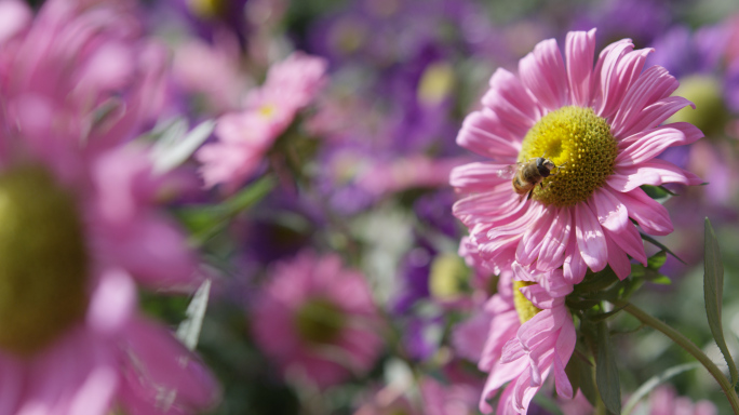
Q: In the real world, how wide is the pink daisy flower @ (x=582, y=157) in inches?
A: 2.7 inches
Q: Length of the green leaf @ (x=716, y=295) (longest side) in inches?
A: 1.6 inches
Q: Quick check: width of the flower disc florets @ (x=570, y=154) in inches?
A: 1.0 inches
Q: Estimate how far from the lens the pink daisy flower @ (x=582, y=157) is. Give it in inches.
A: 8.0 inches
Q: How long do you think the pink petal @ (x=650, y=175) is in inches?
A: 0.9 inches
